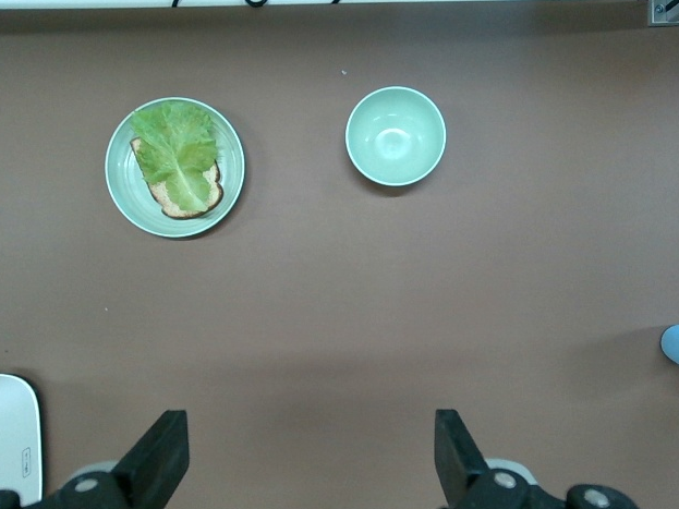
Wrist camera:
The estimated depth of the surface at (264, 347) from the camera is 62 cm.
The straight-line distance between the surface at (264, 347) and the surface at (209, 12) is 50 cm.
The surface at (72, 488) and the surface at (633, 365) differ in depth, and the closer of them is the surface at (72, 488).
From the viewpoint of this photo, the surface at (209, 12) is 63 cm away.
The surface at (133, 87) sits 63 cm from the camera.
